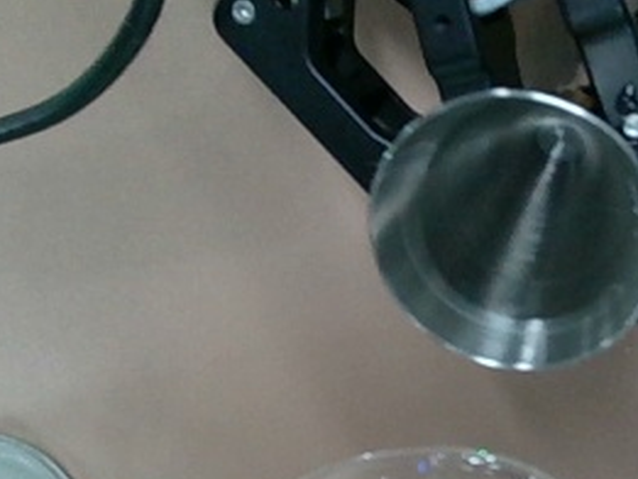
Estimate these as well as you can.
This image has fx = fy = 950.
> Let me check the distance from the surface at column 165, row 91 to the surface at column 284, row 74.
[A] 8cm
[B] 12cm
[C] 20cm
B
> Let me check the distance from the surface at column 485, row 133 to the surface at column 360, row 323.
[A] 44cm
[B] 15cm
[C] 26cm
B
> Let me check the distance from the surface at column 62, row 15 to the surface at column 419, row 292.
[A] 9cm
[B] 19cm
B
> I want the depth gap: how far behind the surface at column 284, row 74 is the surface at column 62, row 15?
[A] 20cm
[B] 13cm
B
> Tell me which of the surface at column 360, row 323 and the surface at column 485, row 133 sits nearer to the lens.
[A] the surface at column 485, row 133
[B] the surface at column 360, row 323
A
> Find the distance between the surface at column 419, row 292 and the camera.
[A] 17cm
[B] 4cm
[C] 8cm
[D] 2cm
A
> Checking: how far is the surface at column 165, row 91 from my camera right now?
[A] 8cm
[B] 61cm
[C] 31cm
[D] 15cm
C
